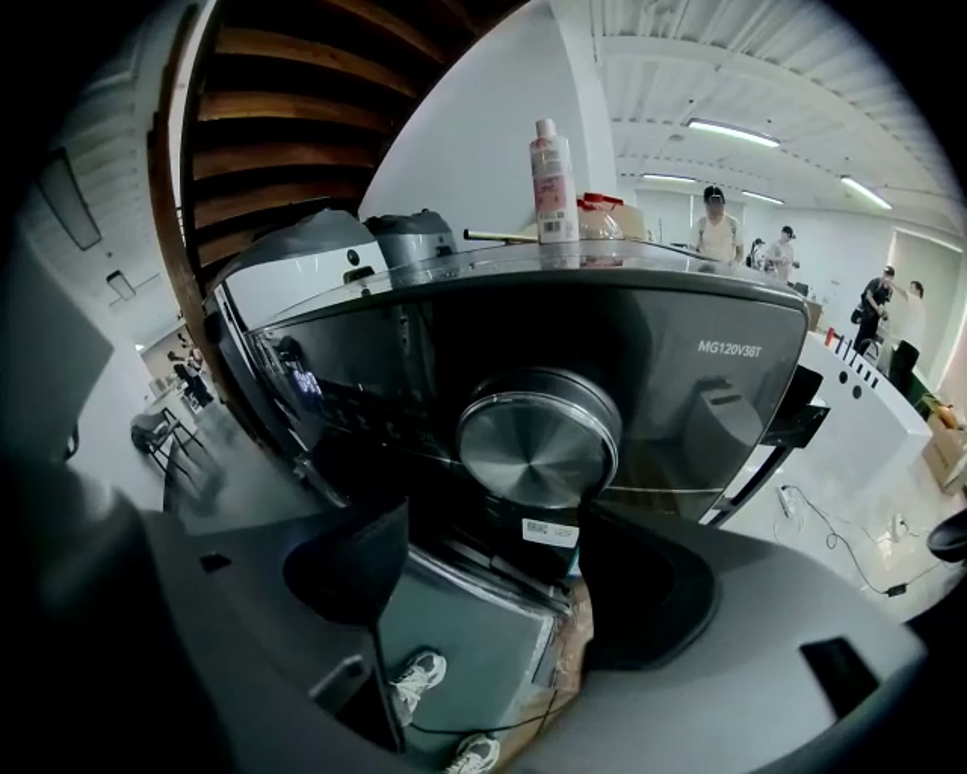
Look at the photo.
### In the real world, how wide is the silver dial? Use a full sentence.
From the image, the width of the silver dial is estimated at 0.058 meters.

### In this picture, how far from the camera is the silver dial? Use a full sentence.
The camera sees the silver dial at a depth of 0.077 meters.

